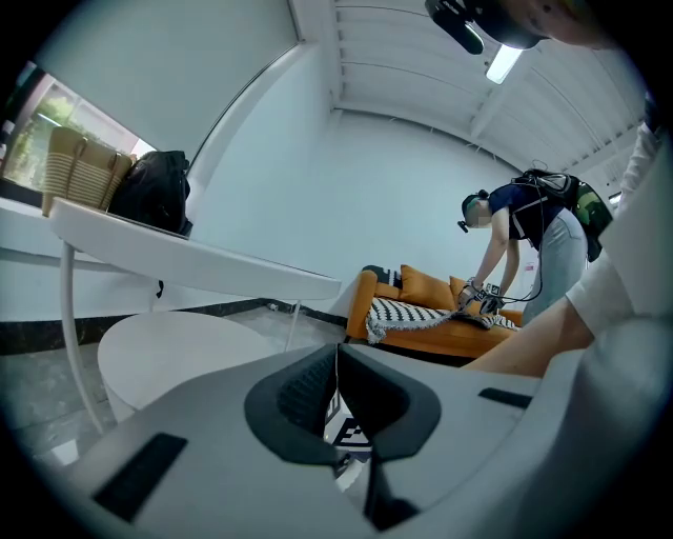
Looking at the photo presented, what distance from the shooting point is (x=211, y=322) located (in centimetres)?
45.3

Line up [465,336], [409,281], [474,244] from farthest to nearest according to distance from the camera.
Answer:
1. [474,244]
2. [409,281]
3. [465,336]

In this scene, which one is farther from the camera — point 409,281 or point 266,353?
point 409,281

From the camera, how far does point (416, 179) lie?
5.391 ft

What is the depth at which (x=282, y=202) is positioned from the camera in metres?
1.359

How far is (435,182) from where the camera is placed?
1625 mm

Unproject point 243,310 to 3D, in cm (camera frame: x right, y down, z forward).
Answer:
(-75.1, 36.1, 117.1)

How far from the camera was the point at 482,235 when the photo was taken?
1.530 metres

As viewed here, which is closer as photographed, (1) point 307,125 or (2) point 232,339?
(2) point 232,339

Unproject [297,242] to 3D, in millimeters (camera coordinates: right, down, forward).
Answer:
(-410, -249, 1666)

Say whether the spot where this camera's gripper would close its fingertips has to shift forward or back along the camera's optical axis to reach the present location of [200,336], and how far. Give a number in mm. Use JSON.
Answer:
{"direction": "forward", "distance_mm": 244}

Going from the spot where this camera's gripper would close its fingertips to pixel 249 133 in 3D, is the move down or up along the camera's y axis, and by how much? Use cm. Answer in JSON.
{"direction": "up", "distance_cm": 84.5}

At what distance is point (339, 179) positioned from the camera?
1.696 meters

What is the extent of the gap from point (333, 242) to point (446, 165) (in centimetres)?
182.2

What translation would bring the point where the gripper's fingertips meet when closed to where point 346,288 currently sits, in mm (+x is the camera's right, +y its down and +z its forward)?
(104, 181, 1488)

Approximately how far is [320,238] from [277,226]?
0.467 m

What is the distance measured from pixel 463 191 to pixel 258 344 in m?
2.496

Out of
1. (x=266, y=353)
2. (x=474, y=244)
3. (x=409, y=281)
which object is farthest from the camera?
(x=474, y=244)

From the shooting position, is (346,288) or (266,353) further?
(346,288)

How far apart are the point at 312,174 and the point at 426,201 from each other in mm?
1360

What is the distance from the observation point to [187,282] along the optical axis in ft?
0.260

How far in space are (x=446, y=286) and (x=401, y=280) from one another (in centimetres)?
45.0

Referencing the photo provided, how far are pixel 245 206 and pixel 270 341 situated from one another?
33.70 inches

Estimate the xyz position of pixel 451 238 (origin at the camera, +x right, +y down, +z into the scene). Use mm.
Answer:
(1316, -311, 1558)

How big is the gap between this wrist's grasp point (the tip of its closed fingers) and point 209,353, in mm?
406

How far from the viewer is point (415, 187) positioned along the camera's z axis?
1.635 metres

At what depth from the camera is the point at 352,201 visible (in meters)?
1.665
